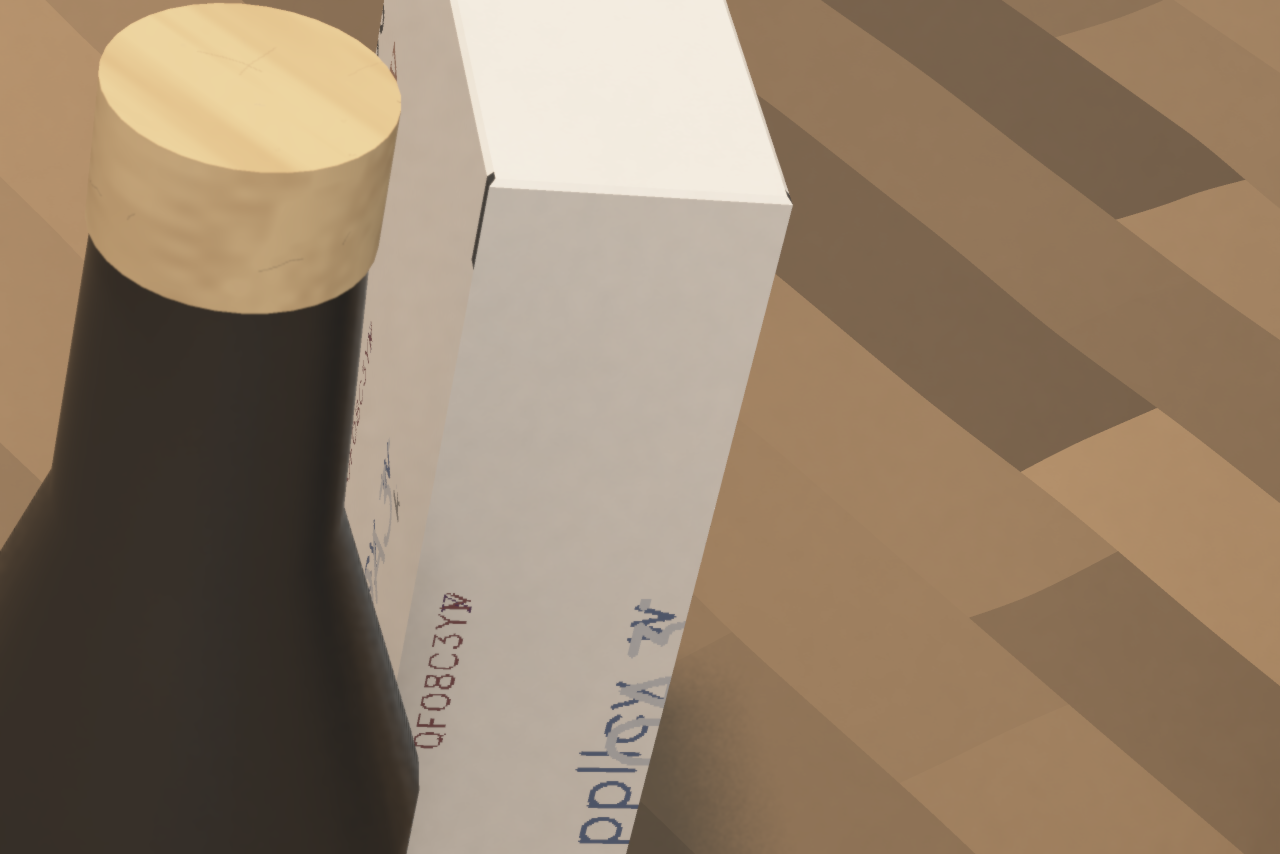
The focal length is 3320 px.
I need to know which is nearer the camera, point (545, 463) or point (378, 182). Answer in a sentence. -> Point (378, 182) is closer to the camera.
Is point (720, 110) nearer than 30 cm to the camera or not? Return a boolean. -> False
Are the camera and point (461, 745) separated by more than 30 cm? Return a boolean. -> True
